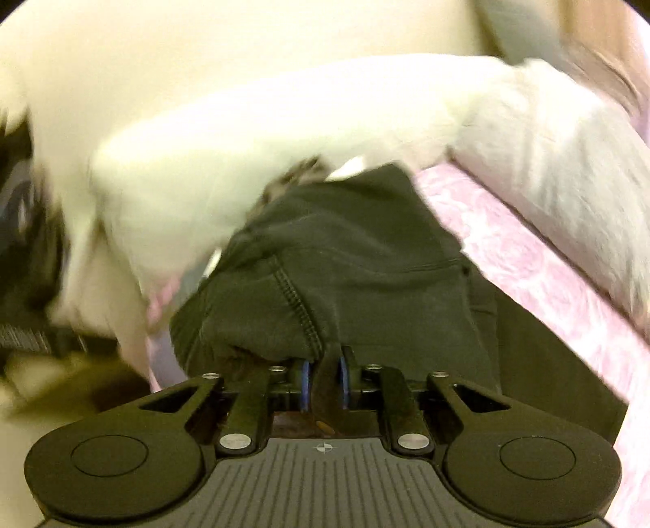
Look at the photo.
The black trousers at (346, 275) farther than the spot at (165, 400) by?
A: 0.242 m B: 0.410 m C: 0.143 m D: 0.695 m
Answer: C
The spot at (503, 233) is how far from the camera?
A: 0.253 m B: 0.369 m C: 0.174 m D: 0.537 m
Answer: D
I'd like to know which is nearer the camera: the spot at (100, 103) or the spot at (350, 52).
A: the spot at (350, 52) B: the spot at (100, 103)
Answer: B
